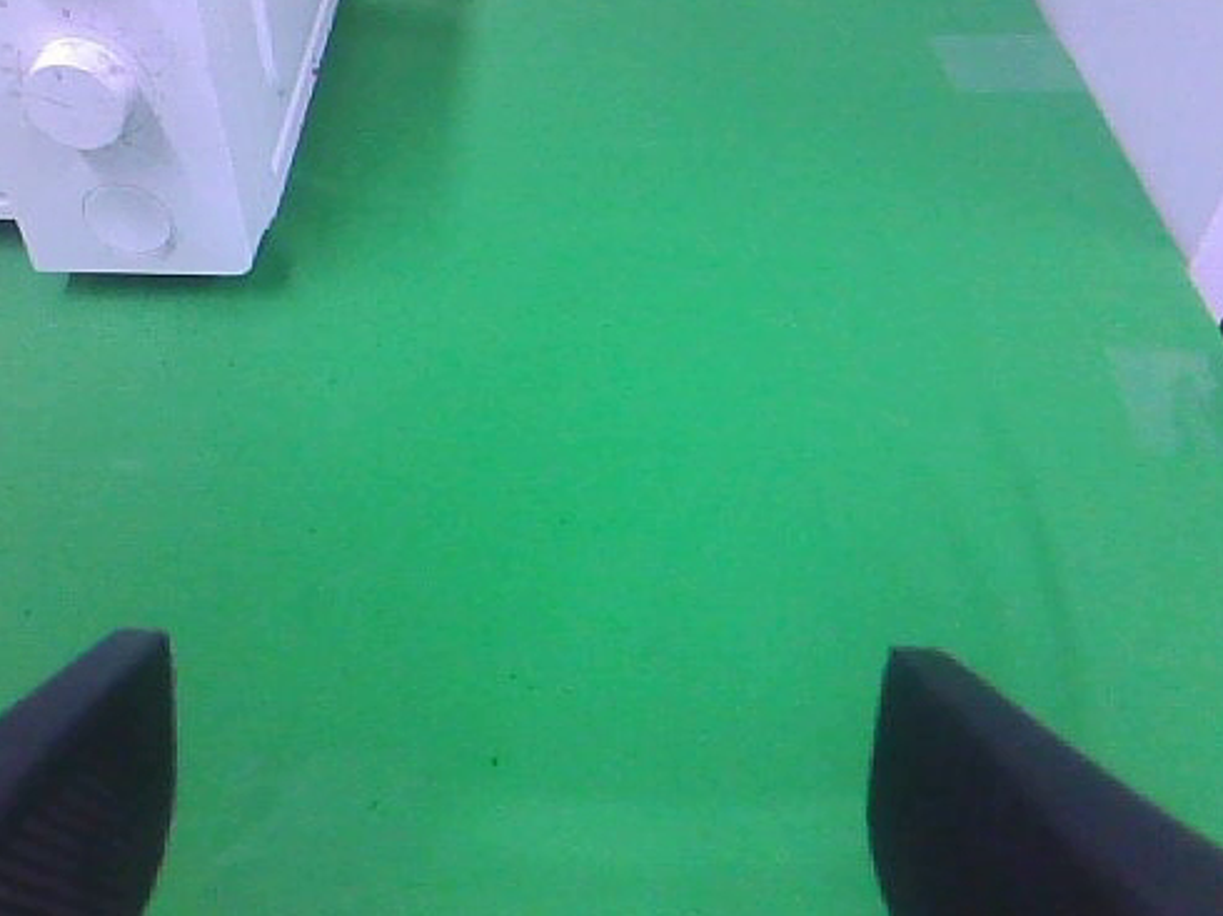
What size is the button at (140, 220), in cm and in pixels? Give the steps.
Physical span ~ 3.4 cm
Edges: (86, 220), (170, 220)
Apparent span = 170 - 86 = 84 px
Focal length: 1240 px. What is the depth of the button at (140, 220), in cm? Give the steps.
Depth = focal length * physical span / apparent span = 1240 * 3.4 / 84 = 50.2 cm
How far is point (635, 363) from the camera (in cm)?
50.9
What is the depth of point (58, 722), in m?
0.095
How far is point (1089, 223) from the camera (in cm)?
57.1
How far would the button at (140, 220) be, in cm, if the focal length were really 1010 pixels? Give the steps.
Depth = focal length * physical span / apparent span = 1010 * 3.4 / 84 = 40.9 cm
